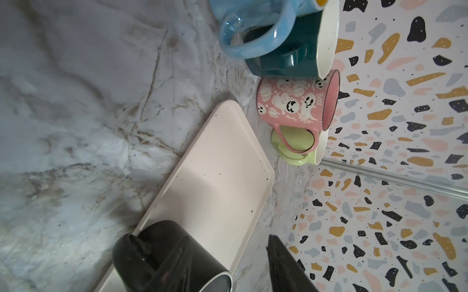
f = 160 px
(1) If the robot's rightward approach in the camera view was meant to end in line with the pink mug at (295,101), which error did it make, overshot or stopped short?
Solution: Stopped short
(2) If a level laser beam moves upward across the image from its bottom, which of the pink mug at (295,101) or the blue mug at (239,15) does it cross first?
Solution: The pink mug
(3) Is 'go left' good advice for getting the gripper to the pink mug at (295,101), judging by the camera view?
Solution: No
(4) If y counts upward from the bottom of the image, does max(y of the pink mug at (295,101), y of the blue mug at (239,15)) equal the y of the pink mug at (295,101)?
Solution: No
